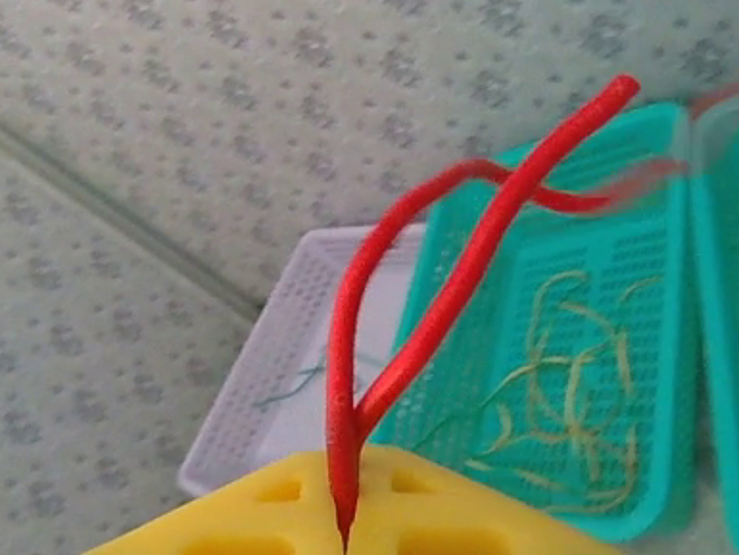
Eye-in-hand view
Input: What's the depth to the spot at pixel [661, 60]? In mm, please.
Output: 632 mm
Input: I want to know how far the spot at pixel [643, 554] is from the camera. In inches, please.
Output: 21.8 in
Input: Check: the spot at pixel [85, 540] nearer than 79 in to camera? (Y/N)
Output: Y
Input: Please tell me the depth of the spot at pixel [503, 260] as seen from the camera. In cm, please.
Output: 78.0 cm
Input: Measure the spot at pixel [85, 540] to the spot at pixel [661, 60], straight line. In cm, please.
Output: 80.9 cm
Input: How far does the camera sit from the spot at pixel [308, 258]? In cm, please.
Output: 95.5 cm
